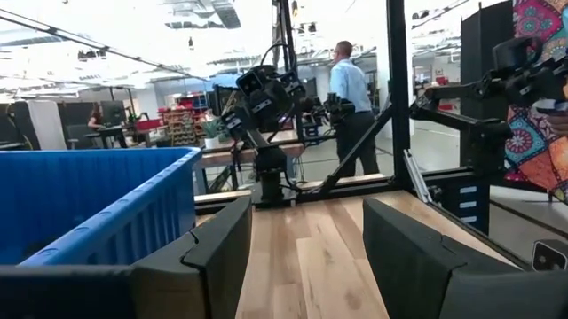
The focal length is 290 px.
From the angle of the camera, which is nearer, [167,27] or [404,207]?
[404,207]

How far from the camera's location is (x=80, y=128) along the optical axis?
4815mm

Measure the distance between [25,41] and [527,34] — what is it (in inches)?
272.57

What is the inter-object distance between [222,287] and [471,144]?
0.919 metres

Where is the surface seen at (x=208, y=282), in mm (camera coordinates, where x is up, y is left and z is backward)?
(-26, 17, -62)

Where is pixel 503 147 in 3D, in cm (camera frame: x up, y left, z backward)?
(4.0, -60.8, -79.5)

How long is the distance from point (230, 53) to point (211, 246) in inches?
233.41

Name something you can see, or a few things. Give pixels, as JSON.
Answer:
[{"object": "person", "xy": [350, 97]}]

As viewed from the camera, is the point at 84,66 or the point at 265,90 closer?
the point at 265,90

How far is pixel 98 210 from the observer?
589 millimetres

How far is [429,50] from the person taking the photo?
4.887 m

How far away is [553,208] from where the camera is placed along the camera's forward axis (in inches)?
97.62

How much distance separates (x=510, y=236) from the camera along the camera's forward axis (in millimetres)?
2135

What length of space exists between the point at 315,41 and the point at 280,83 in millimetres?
5267

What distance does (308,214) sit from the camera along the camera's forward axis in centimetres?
69.4

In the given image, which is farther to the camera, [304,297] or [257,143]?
[257,143]

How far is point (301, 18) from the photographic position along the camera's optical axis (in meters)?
5.299

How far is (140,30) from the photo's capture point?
5166 mm
